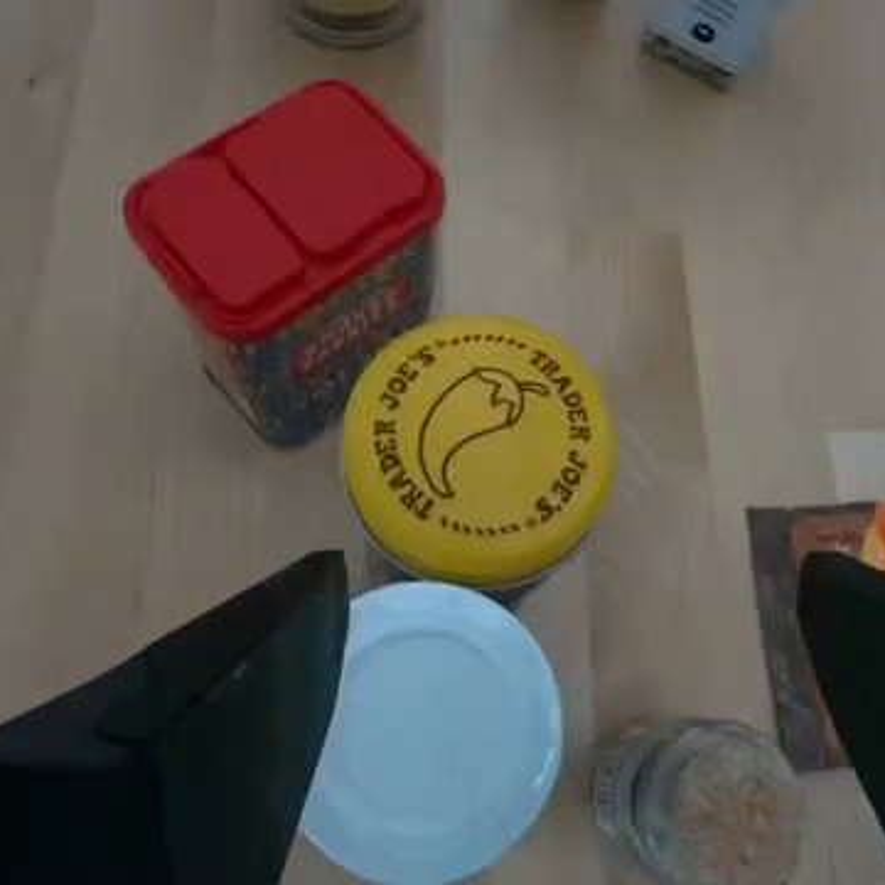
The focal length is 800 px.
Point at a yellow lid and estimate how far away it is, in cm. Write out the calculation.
Location: (478, 453)
Edge pixels: (342, 452), (615, 452)
Size in pixels = 615 - 342 = 273 px
True size: about 4.8 cm
Distance = focal length * true size / size in pixels = 800 * 4.8 / 273 = 14.1 cm
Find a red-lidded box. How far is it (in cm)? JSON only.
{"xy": [286, 247], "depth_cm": 17.5}
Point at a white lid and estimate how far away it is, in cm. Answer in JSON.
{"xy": [438, 733], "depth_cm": 12.2}
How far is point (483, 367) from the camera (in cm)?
14.2
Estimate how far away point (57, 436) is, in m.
0.238
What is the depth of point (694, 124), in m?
0.306
